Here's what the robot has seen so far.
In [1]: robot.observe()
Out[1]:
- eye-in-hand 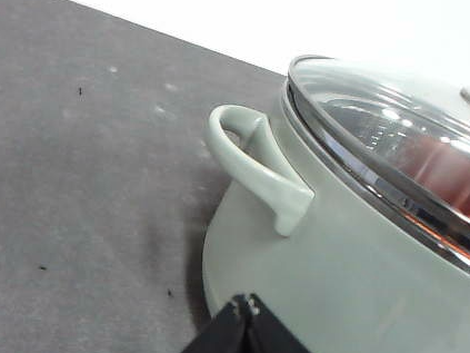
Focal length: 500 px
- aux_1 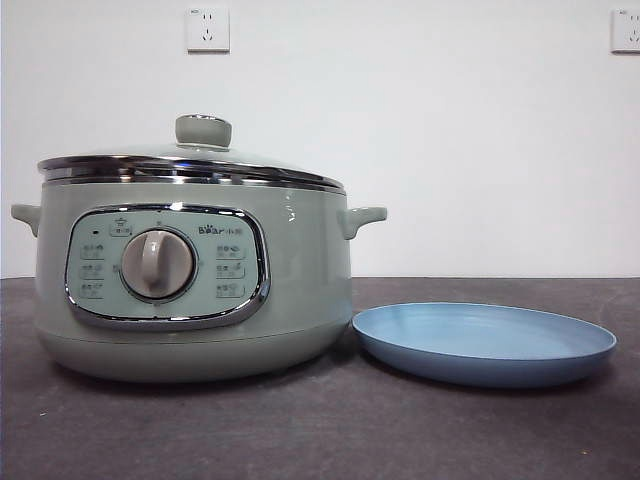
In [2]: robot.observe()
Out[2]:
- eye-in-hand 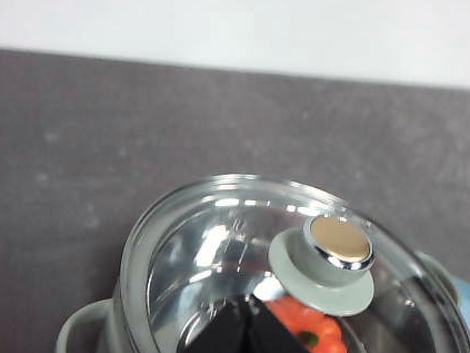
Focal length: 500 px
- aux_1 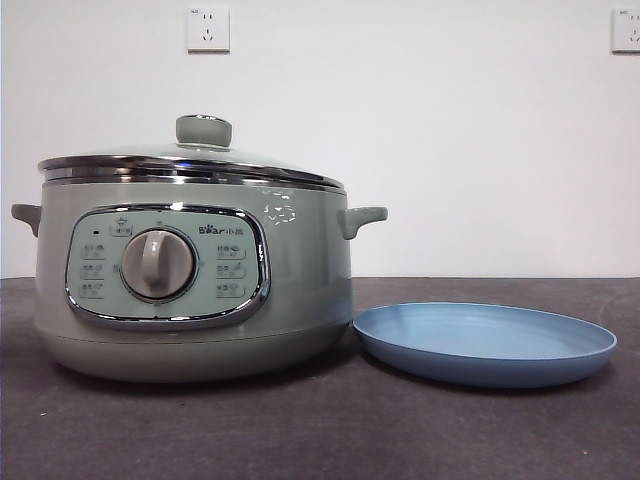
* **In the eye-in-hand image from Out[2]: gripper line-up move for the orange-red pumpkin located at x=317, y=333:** right by 4.8 centimetres, down by 12.5 centimetres
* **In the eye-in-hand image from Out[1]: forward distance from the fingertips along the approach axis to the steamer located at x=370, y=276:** 5.7 centimetres
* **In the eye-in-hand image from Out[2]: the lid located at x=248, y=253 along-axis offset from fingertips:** 25.8 centimetres
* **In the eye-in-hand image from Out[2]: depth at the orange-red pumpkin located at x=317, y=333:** 33.8 centimetres
